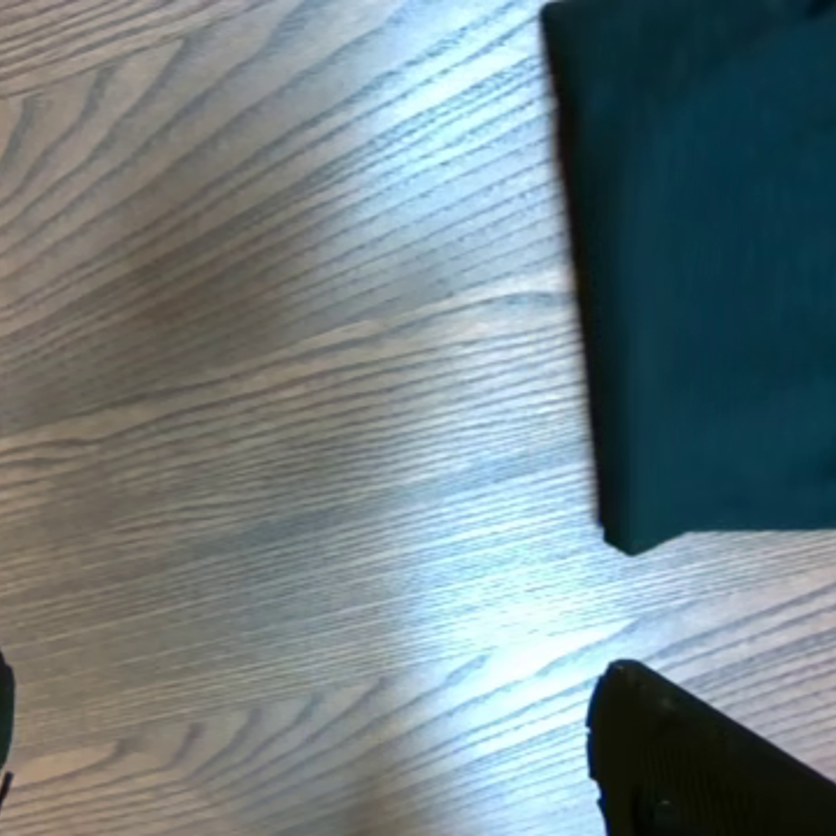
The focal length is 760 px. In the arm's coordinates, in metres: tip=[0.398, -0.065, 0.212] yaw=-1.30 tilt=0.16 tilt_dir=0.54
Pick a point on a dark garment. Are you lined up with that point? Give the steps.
Dark garment: at (806, 138)
Where the gripper would land: (329, 344)
Error right in the picture ≈ 0.171 m
Error up in the picture ≈ 0.080 m
Picture right, in the arm's axes = (cos(yaw), sin(yaw)) = (cos(-1.30), sin(-1.30)) = (0.267, -0.964)
Picture up, in the arm's axes = (-sin(yaw), cos(yaw)) = (0.964, 0.267)
Move = error right * picture right + error up * picture up = 0.171 * (0.267, -0.964) + 0.080 * (0.964, 0.267) = (0.123, -0.143) m
Target = tip + move = (0.398, -0.065) + (0.123, -0.143) = (0.521, -0.208) m
Length of the move = sqrt(0.123^2 + (-0.143)^2) = 0.189 m
Lined up (within 0.02 m)? 0.189 >= 0.02, so no
